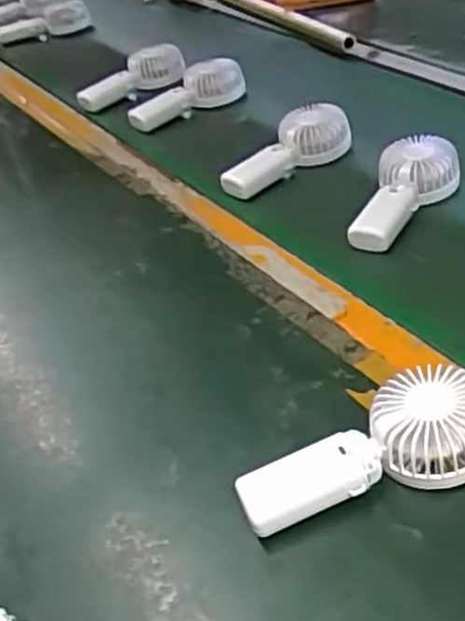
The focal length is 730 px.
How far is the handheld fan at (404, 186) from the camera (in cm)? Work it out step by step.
Endpoints: (346, 237), (454, 146)
Actual size ≈ 15.3 cm
Size in the image = √((454 − 346)² + (237 − 146)²) = 141 px
Distance = focal length × actual size / size in the image = 730 × 15.3 / 141 = 79.2 cm
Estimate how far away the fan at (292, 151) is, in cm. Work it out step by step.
Endpoints: (220, 180), (349, 121)
Actual size ≈ 17.4 cm
Size in the image = √((349 − 220)² + (180 − 121)²) = 142 px
Distance = focal length × actual size / size in the image = 730 × 17.4 / 142 = 89.5 cm
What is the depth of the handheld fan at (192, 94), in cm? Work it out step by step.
Endpoints: (128, 114), (243, 74)
Actual size ≈ 17.9 cm
Size in the image = √((243 − 128)² + (114 − 74)²) = 122 px
Distance = focal length × actual size / size in the image = 730 × 17.9 / 122 = 107.1 cm
